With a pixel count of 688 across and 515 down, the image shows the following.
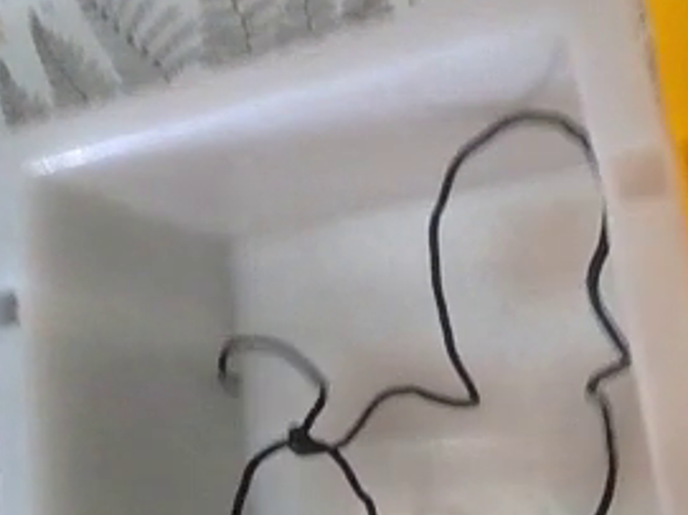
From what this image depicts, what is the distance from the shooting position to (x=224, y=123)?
170mm

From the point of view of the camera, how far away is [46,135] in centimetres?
18.2

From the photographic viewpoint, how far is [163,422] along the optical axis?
0.211 m

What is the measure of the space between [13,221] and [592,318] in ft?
0.395

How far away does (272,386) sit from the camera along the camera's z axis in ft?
0.789

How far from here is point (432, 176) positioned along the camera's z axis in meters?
0.212

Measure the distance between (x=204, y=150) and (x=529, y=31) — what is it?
6.1 cm

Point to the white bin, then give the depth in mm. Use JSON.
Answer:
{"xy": [123, 150], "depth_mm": 177}

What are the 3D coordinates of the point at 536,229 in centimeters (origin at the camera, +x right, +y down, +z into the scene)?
(4.2, -0.6, 22.2)

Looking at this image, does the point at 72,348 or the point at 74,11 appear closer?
the point at 72,348

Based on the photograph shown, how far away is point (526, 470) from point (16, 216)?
118 millimetres

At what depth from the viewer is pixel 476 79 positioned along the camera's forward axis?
0.525ft

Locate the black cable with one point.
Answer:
(305,440)

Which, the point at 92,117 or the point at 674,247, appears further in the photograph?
the point at 92,117

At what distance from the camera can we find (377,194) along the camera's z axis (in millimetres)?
223

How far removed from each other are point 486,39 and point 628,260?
0.040 m

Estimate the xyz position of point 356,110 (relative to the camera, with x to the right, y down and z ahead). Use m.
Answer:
(0.002, -0.025, 0.166)

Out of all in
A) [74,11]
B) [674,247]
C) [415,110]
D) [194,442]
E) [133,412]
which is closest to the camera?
[674,247]

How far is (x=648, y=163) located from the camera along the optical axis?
0.140 meters
